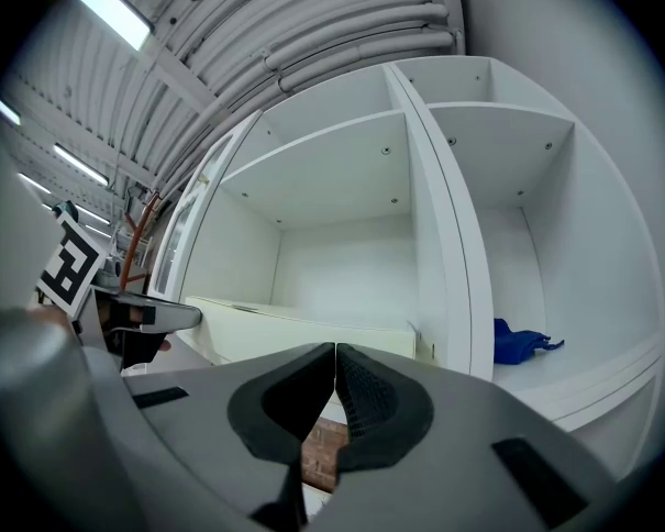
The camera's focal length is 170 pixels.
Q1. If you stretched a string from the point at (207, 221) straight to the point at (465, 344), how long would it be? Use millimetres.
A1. 431 millimeters

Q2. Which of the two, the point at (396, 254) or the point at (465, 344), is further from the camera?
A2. the point at (396, 254)

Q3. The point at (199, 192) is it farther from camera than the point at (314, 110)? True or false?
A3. false

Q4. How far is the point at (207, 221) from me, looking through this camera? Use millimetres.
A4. 298 millimeters

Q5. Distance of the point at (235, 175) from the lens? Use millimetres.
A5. 292 millimeters

